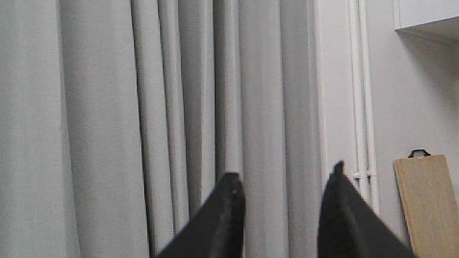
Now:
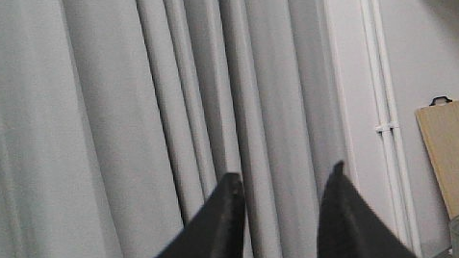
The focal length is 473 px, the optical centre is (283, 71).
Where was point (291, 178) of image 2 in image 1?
[263, 215]
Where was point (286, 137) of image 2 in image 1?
[263, 172]
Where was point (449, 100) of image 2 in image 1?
[428, 154]
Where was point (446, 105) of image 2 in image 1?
[424, 158]
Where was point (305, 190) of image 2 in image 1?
[276, 229]
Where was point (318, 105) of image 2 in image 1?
[298, 144]
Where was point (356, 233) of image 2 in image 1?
on the gripper
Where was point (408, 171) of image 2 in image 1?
hidden
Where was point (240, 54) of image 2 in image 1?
[228, 84]
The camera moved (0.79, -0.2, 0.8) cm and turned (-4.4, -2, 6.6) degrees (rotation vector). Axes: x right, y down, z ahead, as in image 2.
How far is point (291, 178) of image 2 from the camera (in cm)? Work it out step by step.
Match in image 1: (263, 215)
Lens distortion: small
With the camera's turn undone = (263, 215) rotated by (4.4, 2, -6.6) degrees = (294, 177)
Disparity in x = 294 - 291 = 3 px, too small to triangulate
Depth by eye ≈ 93.9 cm
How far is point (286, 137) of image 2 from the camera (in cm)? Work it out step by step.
Match in image 1: (263, 172)
Lens distortion: small
With the camera's turn undone = (263, 172) rotated by (4.4, 2, -6.6) degrees = (289, 135)
Disparity in x = 289 - 286 = 3 px, too small to triangulate
Depth by eye ≈ 93.3 cm
